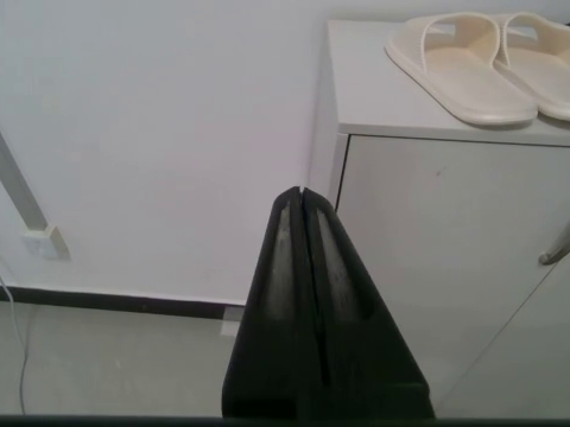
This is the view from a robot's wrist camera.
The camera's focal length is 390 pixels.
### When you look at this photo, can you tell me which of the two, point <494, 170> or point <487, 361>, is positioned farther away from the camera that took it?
Point <487, 361>.

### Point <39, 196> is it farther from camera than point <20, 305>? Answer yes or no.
No.

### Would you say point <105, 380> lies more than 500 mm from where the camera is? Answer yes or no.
Yes.

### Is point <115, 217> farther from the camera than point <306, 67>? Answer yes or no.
Yes.

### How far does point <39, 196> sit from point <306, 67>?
502 mm.

